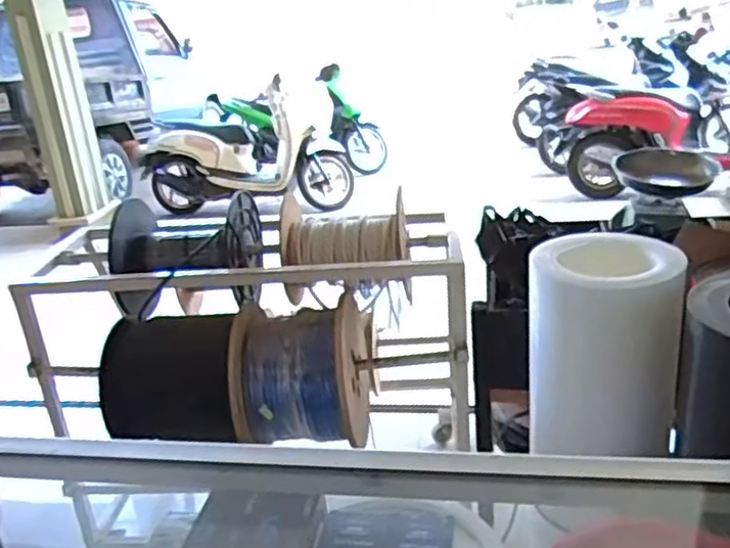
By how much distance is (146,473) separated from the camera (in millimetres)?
591

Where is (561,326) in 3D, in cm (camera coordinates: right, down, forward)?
(29.8, 8.0, 105.4)

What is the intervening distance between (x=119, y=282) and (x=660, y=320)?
47.28 inches

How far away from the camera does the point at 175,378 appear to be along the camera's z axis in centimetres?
160.5

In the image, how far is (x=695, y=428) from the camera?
2.935 feet

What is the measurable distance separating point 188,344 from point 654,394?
104.2 centimetres

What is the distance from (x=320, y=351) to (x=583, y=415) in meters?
0.580

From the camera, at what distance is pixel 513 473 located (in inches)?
21.44

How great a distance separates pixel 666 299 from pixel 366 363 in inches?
31.07

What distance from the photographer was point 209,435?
1629mm

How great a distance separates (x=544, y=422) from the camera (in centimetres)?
113.1

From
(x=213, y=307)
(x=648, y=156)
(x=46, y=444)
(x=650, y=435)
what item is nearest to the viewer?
(x=46, y=444)

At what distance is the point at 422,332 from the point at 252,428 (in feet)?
2.535

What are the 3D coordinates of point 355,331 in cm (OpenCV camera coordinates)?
(-2.2, 13.2, 159.0)

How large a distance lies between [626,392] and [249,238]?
100.0cm

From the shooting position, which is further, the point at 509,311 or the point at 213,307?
the point at 213,307

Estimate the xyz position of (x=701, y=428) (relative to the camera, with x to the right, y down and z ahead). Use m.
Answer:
(0.432, 0.199, 0.893)

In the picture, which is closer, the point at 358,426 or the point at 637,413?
the point at 637,413

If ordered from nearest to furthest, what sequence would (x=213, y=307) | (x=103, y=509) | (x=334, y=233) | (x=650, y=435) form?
1. (x=103, y=509)
2. (x=650, y=435)
3. (x=334, y=233)
4. (x=213, y=307)

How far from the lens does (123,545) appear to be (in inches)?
27.13

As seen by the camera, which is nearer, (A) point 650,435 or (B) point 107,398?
(A) point 650,435

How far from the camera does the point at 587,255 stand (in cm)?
106.6

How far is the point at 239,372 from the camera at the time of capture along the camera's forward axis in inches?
58.63
